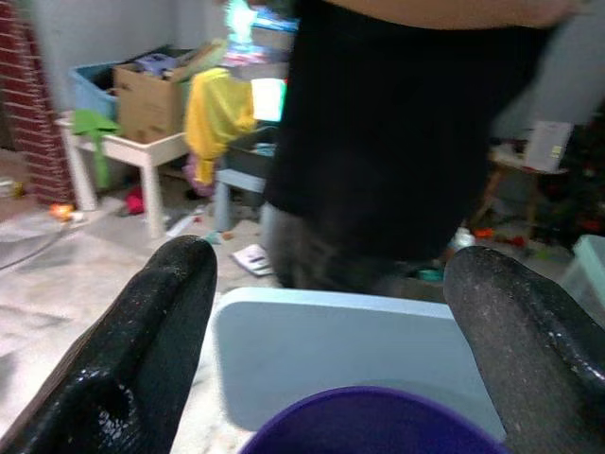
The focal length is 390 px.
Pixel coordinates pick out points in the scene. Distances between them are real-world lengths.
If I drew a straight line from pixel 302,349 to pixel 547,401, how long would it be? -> They're about 38.3 centimeters apart.
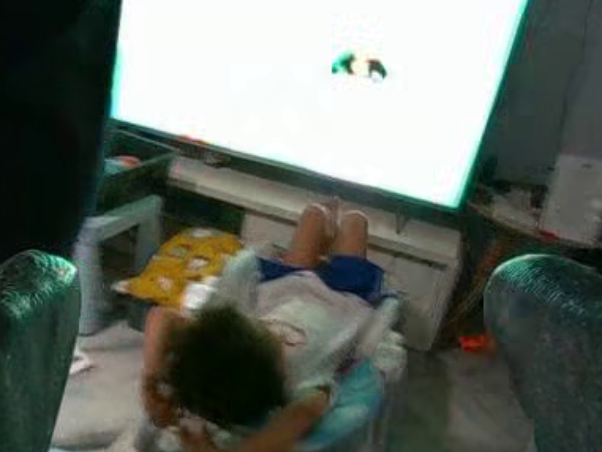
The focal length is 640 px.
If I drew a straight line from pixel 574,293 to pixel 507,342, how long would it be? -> They're about 1.9 centimeters apart.
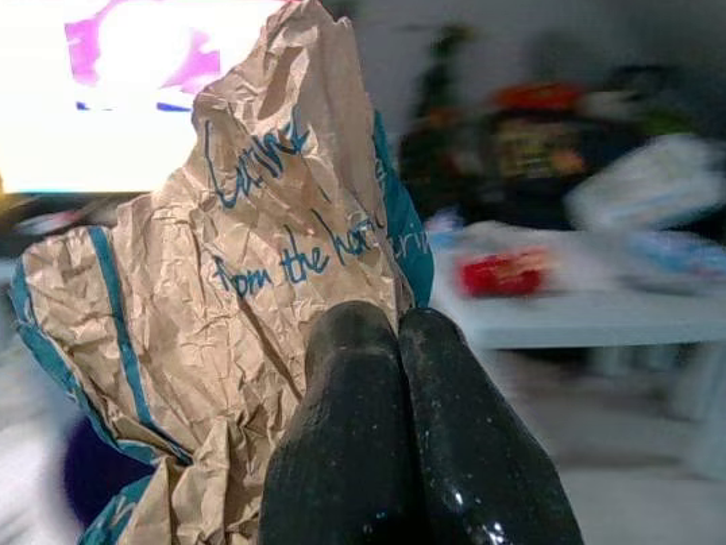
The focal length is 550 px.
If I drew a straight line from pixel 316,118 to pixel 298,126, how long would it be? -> They're about 0.4 centimeters apart.
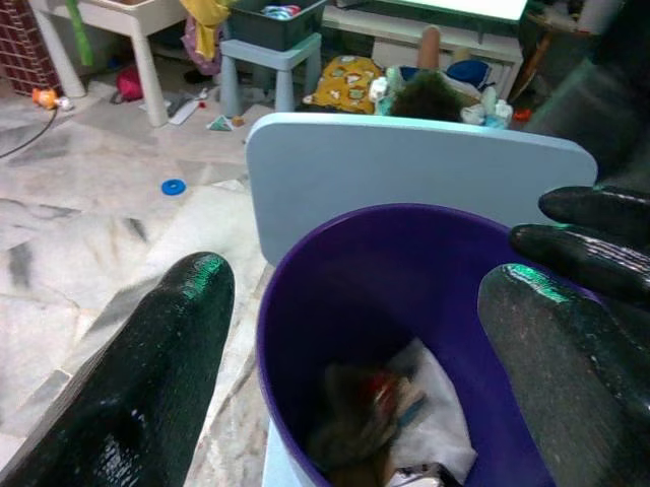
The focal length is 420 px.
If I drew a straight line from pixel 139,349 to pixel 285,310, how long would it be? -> They're about 29.8 centimeters apart.
